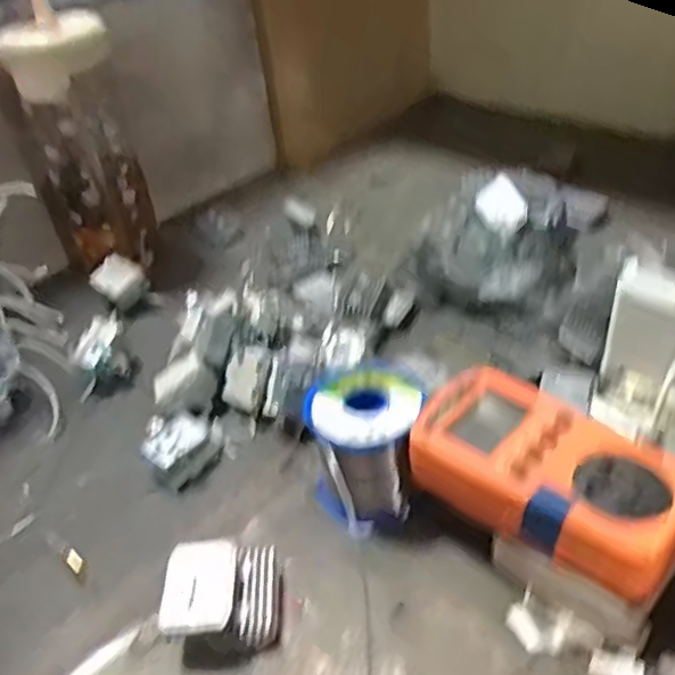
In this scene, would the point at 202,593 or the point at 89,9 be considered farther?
the point at 89,9

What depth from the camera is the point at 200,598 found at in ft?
1.120

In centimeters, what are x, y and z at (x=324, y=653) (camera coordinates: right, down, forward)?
(-0.6, 15.1, 34.7)

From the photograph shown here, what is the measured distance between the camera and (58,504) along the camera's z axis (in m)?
0.418

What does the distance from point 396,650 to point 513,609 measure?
0.060 m

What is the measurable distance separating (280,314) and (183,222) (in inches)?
7.99

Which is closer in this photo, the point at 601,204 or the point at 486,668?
the point at 486,668

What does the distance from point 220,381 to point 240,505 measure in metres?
0.089

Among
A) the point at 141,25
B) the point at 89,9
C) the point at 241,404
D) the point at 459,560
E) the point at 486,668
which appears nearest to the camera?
the point at 486,668

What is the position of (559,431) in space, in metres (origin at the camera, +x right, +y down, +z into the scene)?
(0.108, 0.046, 0.347)

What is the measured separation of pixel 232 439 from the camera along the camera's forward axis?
462mm

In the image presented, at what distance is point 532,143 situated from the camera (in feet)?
2.296

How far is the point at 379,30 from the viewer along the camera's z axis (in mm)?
793

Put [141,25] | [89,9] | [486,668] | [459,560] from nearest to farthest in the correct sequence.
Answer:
1. [486,668]
2. [459,560]
3. [89,9]
4. [141,25]

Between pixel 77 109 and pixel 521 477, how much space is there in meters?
0.417

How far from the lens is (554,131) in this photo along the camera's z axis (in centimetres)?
68.6

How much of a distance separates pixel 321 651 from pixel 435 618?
0.057 metres

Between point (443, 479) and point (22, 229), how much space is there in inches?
13.92

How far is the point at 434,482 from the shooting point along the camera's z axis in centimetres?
35.7

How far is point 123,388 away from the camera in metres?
0.513

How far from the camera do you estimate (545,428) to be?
0.347 metres

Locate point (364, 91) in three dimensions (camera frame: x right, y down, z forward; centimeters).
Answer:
(3.1, -28.2, 81.6)

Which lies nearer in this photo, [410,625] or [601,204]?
[410,625]
